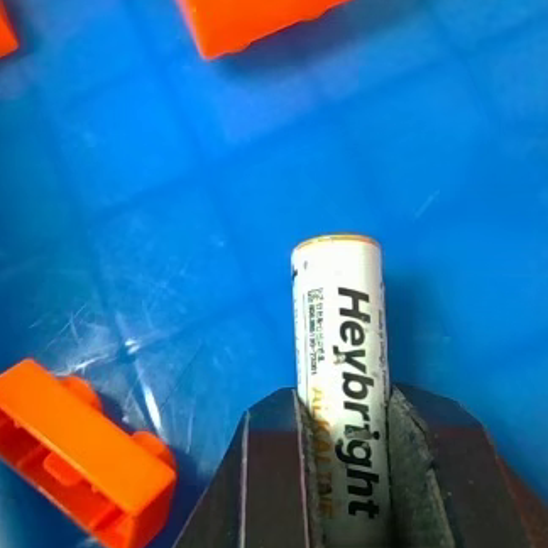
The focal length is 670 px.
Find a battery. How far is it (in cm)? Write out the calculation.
Location: (344, 401)
Edges: (304, 404), (387, 399)
Size in pixels = sqrt((387 - 304)**2 + (404 - 399)**2) = 83 px
True size ~ 1.2 cm
Depth = focal length * true size / size in pixels = 670 * 1.2 / 83 = 9.7 cm
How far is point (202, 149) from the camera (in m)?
0.125
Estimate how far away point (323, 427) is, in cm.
9.3
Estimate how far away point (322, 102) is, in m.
0.124
